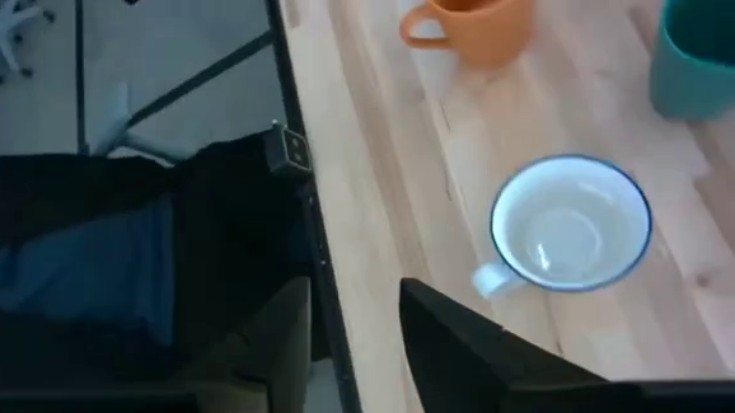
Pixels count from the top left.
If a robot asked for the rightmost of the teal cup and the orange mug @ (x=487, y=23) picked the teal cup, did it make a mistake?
no
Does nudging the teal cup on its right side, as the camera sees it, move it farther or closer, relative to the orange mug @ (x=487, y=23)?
closer
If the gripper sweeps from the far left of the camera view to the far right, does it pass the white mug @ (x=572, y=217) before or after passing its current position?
after
